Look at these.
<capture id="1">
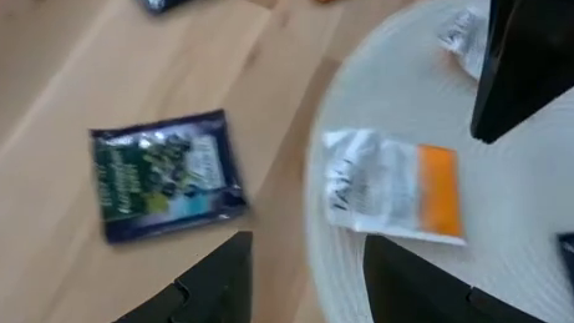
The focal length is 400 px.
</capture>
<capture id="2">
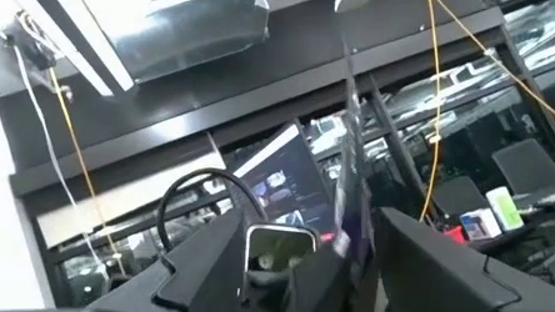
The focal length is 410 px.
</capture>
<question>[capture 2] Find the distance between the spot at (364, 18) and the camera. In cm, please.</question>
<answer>388 cm.</answer>
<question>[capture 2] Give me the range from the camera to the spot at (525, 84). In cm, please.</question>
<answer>412 cm.</answer>
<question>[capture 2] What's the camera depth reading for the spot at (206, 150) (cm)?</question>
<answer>353 cm.</answer>
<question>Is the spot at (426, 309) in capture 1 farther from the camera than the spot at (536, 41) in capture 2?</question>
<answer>Nope.</answer>
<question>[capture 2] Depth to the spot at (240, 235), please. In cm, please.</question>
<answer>9 cm.</answer>
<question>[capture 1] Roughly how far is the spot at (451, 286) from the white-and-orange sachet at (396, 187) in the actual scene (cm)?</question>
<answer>16 cm.</answer>
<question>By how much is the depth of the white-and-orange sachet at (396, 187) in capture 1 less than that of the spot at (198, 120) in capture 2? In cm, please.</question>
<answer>321 cm.</answer>
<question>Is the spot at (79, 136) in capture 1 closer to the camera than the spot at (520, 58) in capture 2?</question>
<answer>Yep.</answer>
